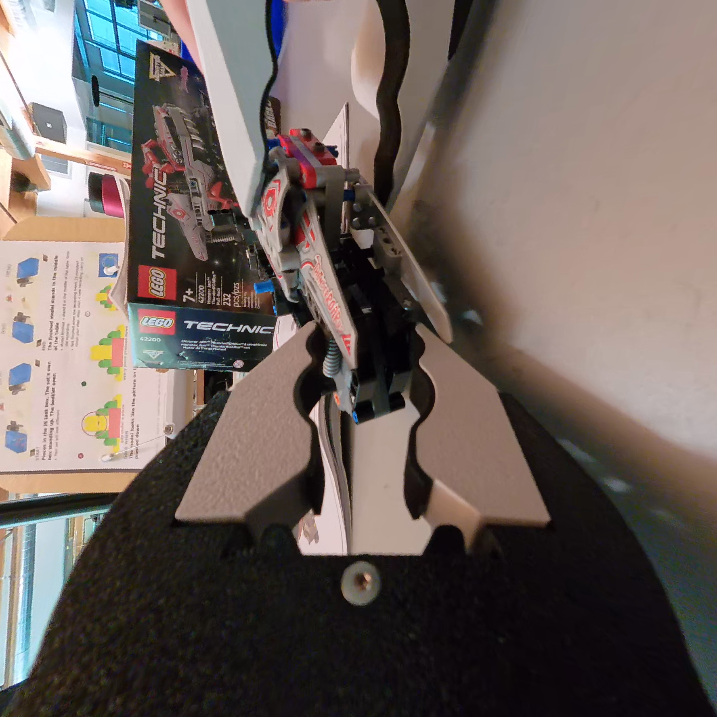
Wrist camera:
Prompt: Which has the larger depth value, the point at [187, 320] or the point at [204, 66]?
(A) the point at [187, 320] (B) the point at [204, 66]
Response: A

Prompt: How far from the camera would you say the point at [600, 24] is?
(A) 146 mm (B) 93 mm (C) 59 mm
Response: B

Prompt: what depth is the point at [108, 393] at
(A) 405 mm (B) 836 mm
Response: A

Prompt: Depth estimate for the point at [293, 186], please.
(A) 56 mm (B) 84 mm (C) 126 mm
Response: C

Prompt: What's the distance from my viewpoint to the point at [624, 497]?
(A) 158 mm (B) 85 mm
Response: B

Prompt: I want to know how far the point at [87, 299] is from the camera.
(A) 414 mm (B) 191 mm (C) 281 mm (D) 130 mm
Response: A

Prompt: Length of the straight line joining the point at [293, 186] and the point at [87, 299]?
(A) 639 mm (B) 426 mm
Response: B

